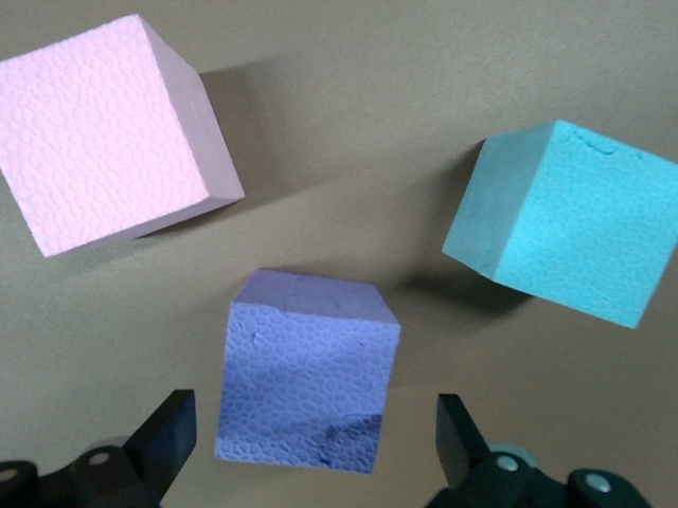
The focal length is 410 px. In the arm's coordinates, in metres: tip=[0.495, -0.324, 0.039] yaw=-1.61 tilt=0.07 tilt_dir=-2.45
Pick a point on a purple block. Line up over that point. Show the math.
Purple block: pixel (307, 365)
Going straight down, the gripper lands at: (316, 413)
Offset right in the image ≈ -0.002 m
Offset up in the image ≈ 0.028 m
Image right, in the arm's axes = (cos(yaw), sin(yaw)) = (cos(-1.61), sin(-1.61)) = (-0.039, -0.999)
Image up, in the arm's axes = (-sin(yaw), cos(yaw)) = (0.999, -0.039)
Move = offset right × image right + offset up × image up = -0.002 × (-0.039, -0.999) + 0.028 × (0.999, -0.039) = (0.028, 0.001) m
Goal = tip + move = (0.495, -0.324) + (0.028, 0.001) = (0.523, -0.323) m
Distance to move = √(0.028² + 0.001²) = 0.028 m
Lined up already (within 0.02 m)? 0.028 ≥ 0.02, so no
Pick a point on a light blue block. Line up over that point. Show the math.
Light blue block: pixel (567, 218)
Going straight down, the gripper lands at: (316, 413)
Offset right in the image ≈ 0.089 m
Offset up in the image ≈ 0.077 m
Image right, in the arm's axes = (cos(yaw), sin(yaw)) = (cos(-1.61), sin(-1.61)) = (-0.039, -0.999)
Image up, in the arm's axes = (-sin(yaw), cos(yaw)) = (0.999, -0.039)
Move = offset right × image right + offset up × image up = 0.089 × (-0.039, -0.999) + 0.077 × (0.999, -0.039) = (0.073, -0.092) m
Goal = tip + move = (0.495, -0.324) + (0.073, -0.092) = (0.568, -0.416) m
Distance to move = √(0.073² + (-0.092)²) = 0.117 m
Lined up already (within 0.02 m)? 0.117 ≥ 0.02, so no
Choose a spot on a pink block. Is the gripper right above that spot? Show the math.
Pink block: pixel (107, 132)
Going straight down, the gripper lands at: (316, 413)
Offset right in the image ≈ -0.061 m
Offset up in the image ≈ 0.108 m
Image right, in the arm's axes = (cos(yaw), sin(yaw)) = (cos(-1.61), sin(-1.61)) = (-0.039, -0.999)
Image up, in the arm's axes = (-sin(yaw), cos(yaw)) = (0.999, -0.039)
Move = offset right × image right + offset up × image up = -0.061 × (-0.039, -0.999) + 0.108 × (0.999, -0.039) = (0.110, 0.057) m
Goal = tip + move = (0.495, -0.324) + (0.110, 0.057) = (0.605, -0.267) m
Distance to move = √(0.110² + 0.057²) = 0.124 m
Lined up (within 0.02 m)? 0.124 ≥ 0.02, so no
